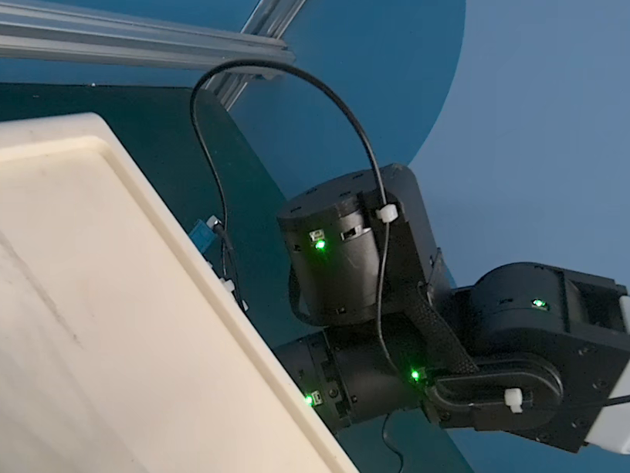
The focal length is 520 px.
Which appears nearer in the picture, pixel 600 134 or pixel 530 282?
pixel 530 282

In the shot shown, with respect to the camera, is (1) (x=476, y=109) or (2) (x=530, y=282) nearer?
(2) (x=530, y=282)

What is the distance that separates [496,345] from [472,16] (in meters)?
0.452

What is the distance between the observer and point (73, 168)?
6.64 inches

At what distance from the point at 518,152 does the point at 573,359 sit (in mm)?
405

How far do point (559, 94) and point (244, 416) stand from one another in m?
0.546

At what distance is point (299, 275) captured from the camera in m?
0.270

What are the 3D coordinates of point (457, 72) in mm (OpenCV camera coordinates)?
(148, -159, 638)

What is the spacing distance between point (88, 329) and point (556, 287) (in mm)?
230

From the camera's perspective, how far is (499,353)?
261 mm

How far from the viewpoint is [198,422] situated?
14.5cm

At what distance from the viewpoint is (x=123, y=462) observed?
0.121 metres

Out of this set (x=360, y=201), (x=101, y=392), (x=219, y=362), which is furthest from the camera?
(x=360, y=201)

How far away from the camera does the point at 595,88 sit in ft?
1.936

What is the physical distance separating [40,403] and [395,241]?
0.175 m

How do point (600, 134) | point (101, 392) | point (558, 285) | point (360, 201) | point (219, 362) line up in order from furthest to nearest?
point (600, 134) → point (558, 285) → point (360, 201) → point (219, 362) → point (101, 392)

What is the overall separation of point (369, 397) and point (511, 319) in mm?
80

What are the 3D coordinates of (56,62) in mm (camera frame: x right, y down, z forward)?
(-246, -150, 491)

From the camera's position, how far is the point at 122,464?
0.120 meters

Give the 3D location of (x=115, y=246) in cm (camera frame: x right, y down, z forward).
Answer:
(-6.5, 0.3, 16.2)

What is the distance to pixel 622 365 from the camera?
250 millimetres

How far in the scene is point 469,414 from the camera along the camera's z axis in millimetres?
265
